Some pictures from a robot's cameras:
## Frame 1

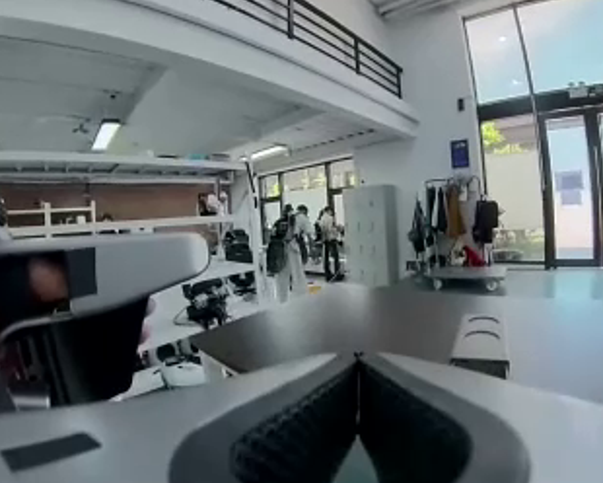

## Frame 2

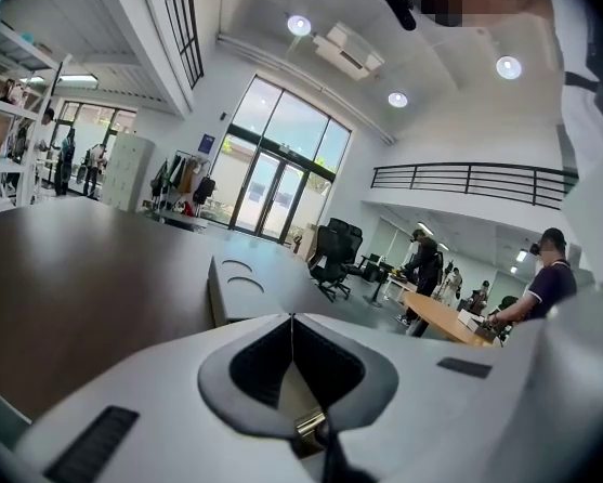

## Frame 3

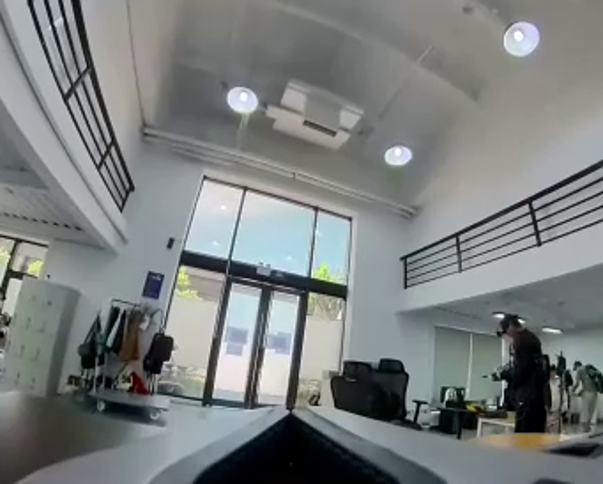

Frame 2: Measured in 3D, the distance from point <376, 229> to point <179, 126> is 24 feet.
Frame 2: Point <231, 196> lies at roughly 14 feet from the camera.
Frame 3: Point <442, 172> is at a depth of 19 feet.
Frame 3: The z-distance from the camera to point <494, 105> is 15 feet.
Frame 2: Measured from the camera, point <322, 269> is 7 feet away.
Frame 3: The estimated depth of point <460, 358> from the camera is 20 feet.
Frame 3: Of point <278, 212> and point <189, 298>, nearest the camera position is point <189, 298>.
